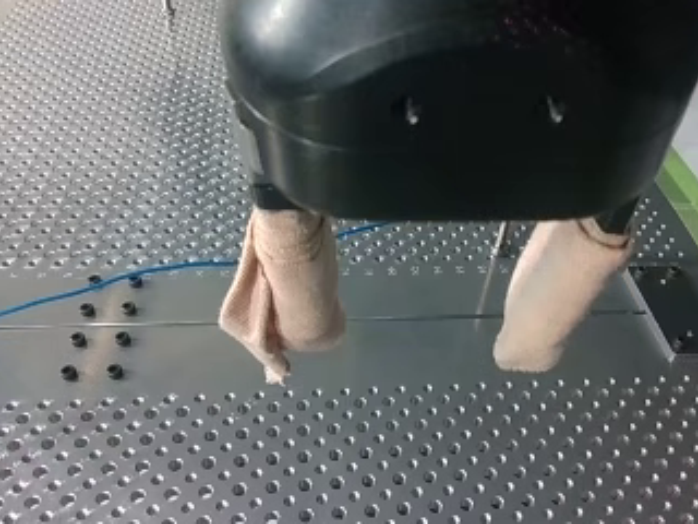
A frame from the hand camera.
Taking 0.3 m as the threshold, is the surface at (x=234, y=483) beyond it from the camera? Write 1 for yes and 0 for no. 1
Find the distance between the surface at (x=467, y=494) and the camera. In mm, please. About 413 mm.
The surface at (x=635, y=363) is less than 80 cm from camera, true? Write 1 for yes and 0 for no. 1
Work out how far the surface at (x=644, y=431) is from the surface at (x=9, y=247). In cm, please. About 51.3 cm.
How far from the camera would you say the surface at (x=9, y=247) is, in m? Around 0.562 m.
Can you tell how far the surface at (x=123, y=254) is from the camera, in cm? 56.3 cm from the camera.
